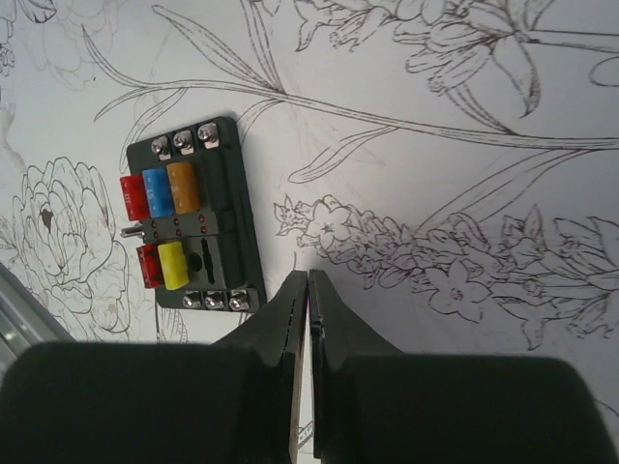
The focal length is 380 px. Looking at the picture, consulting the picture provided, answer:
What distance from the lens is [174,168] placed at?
14.3 centimetres

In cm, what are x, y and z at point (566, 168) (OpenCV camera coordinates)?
(7.1, -1.8, 10.6)

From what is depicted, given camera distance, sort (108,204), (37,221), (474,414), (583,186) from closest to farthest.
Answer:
(474,414) → (583,186) → (108,204) → (37,221)

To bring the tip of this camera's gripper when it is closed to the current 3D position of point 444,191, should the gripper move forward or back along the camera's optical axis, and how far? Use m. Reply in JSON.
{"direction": "back", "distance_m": 0.026}

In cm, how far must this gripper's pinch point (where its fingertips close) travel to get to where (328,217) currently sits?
2.7

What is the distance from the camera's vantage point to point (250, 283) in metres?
0.162

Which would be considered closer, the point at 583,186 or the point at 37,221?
the point at 583,186

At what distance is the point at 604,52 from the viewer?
0.097m

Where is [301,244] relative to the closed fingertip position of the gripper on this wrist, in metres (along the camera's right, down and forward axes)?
(0.001, -0.014, 0.006)

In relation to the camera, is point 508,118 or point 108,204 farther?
point 108,204

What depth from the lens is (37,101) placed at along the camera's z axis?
23.3cm

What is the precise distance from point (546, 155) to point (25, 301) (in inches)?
14.12

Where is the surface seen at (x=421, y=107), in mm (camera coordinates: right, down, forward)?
(35, -41, 122)

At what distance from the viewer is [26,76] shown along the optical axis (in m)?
0.233

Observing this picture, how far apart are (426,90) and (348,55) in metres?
0.030

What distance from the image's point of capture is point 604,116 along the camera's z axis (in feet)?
0.326

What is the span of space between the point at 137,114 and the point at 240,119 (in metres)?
0.066

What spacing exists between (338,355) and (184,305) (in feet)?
0.414

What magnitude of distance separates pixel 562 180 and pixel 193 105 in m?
0.145

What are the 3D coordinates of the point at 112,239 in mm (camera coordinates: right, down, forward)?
(-116, 3, 219)

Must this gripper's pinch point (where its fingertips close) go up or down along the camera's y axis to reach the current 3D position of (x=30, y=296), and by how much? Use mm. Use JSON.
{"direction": "down", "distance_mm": 30}

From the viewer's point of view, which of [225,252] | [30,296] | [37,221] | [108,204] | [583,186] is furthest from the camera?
[30,296]

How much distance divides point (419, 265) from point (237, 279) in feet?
0.239

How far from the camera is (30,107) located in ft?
0.781

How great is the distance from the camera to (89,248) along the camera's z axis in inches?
9.20

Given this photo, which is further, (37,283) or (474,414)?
(37,283)

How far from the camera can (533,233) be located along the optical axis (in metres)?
0.113
